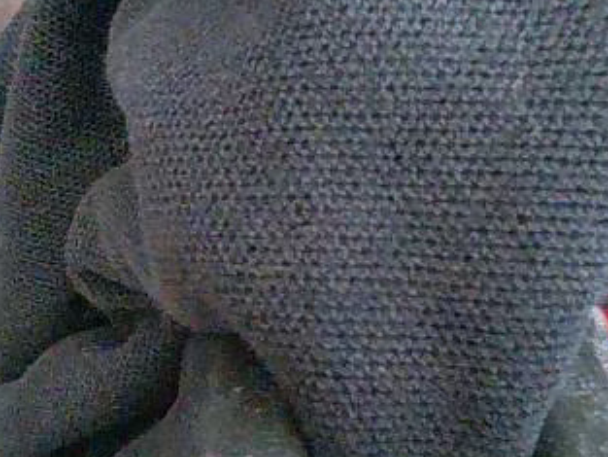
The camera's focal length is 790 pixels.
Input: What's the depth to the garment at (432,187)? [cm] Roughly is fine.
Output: 6 centimetres
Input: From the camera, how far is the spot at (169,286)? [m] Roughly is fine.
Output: 0.07 metres
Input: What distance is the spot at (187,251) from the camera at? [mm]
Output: 66 millimetres
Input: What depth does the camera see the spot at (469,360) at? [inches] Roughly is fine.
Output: 2 inches
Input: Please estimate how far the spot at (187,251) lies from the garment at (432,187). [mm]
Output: 21 millimetres
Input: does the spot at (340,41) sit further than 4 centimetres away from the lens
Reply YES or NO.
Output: YES
